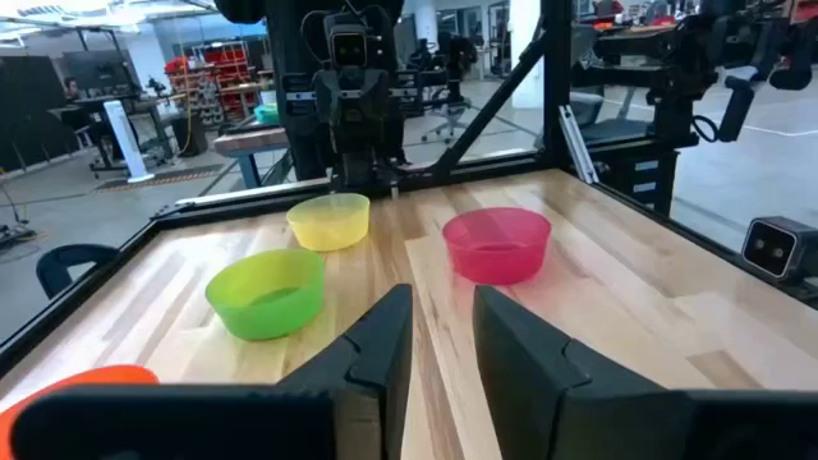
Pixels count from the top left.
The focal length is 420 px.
<question>Is it true that the green bowl @ (276, 307) is anywhere but the left half of the image?</question>
<answer>No.</answer>
<question>Which side edge of the image is the green bowl @ (276, 307) close to, left or right?</question>
<answer>Left.</answer>
